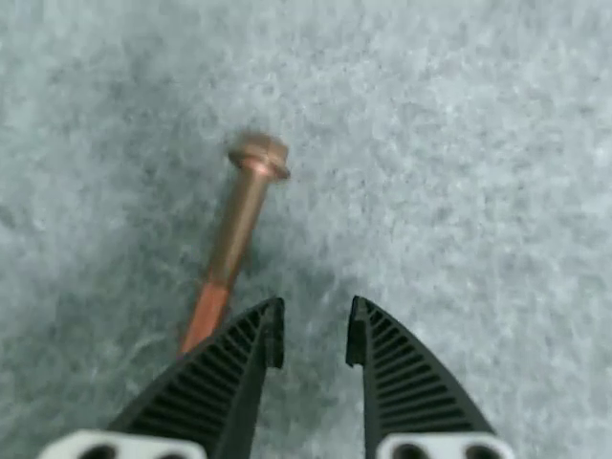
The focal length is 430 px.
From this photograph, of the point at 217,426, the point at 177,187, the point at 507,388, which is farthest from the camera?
the point at 177,187

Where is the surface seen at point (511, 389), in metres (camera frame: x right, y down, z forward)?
(0.056, 0.046, 0.125)

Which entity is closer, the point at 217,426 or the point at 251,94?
the point at 217,426

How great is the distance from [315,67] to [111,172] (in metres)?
0.08

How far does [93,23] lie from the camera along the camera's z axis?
16.5cm

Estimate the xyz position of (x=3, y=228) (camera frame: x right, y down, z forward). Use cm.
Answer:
(-10.5, -0.1, 14.4)

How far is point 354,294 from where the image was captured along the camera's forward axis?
0.440ft

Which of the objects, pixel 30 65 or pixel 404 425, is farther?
pixel 30 65

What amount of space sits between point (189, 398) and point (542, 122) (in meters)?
0.14

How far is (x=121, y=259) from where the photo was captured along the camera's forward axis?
0.14 metres

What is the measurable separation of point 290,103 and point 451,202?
0.07 meters

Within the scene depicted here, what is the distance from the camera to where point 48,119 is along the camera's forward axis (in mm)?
155

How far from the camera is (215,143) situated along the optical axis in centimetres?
15.0

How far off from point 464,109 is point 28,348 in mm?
161

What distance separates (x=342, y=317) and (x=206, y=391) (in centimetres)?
5.3

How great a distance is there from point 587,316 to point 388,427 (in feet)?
0.27

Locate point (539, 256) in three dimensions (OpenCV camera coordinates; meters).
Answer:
(0.069, 0.008, 0.135)

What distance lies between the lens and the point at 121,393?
129 mm

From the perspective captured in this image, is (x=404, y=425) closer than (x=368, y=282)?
Yes

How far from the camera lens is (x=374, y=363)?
9.9 cm

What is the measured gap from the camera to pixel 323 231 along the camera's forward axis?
0.458 feet

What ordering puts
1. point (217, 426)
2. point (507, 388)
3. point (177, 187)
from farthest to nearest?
1. point (177, 187)
2. point (507, 388)
3. point (217, 426)

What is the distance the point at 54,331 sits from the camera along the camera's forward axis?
0.13 m
